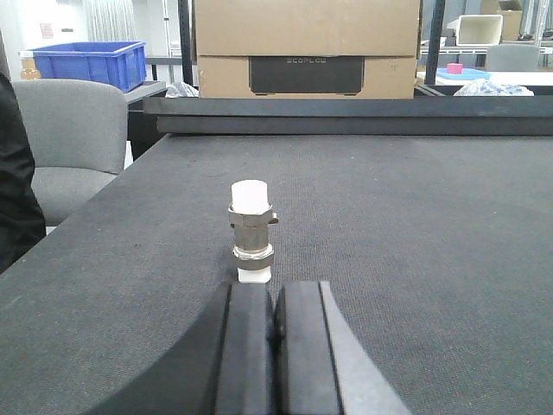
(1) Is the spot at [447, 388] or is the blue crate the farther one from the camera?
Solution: It would be the blue crate.
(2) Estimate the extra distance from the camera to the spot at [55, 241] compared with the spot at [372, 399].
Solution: The spot at [55, 241] is 16.4 inches farther back.
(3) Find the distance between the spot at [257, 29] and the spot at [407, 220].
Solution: Estimated: 20.9 inches.
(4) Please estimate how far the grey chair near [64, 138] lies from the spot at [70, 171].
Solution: Somewhere around 3.5 inches.
